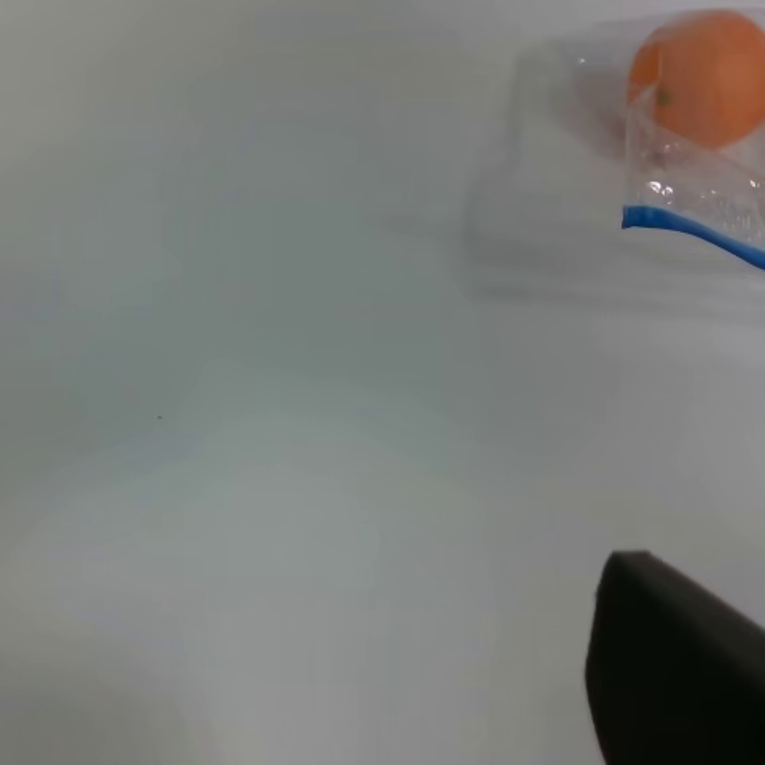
Q1. For alignment with the blue strip, would you move the gripper left or right?
A1. Right

Q2. What two moves in the plane perpendicular to the gripper's axis would put the TCP in line with the orange, in inches?
A2. Right by 7.8 inches, up by 1.5 inches

Q3. How much reach is still needed along the approach axis to get level with the blue strip, in inches?
A3. 14.0 inches

